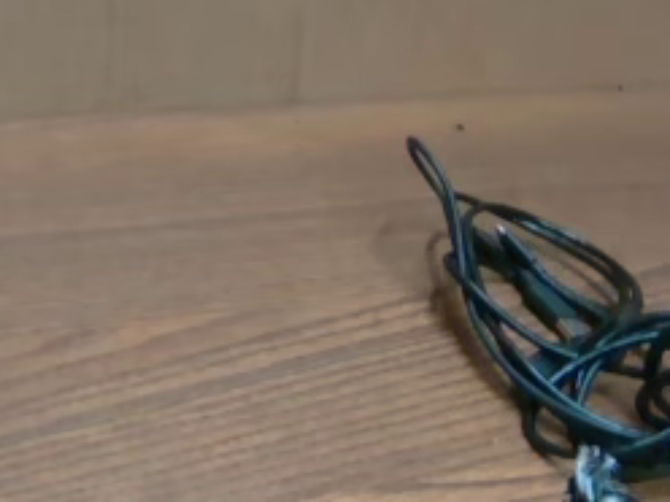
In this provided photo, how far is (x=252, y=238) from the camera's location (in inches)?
19.48

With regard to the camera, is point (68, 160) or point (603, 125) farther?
point (603, 125)

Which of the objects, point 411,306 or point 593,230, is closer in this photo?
point 411,306

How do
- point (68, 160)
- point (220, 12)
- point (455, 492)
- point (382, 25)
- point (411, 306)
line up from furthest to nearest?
point (382, 25)
point (220, 12)
point (68, 160)
point (411, 306)
point (455, 492)

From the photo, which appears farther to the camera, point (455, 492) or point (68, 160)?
point (68, 160)

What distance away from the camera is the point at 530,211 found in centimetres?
57.7

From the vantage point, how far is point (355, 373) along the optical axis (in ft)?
1.33

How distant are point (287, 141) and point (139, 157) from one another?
10.9cm

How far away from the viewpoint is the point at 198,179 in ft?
1.80

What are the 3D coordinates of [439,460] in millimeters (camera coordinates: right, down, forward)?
(39, 83, 369)

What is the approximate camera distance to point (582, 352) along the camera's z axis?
42.3 cm

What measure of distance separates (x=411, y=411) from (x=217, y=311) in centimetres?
10.4

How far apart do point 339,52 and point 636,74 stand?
28.6 centimetres

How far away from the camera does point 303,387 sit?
393 mm

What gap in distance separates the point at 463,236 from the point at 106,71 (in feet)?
0.94

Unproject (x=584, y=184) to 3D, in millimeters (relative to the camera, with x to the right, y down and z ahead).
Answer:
(160, -45, 625)

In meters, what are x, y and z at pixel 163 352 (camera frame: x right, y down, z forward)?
(-0.078, 0.046, 0.395)

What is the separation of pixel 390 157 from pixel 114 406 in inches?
12.40

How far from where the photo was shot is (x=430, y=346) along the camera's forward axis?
436 mm

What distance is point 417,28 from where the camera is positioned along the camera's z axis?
2.295 feet

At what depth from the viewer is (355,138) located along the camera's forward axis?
637 millimetres

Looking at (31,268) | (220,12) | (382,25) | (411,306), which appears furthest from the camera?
(382,25)

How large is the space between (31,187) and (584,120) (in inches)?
17.32
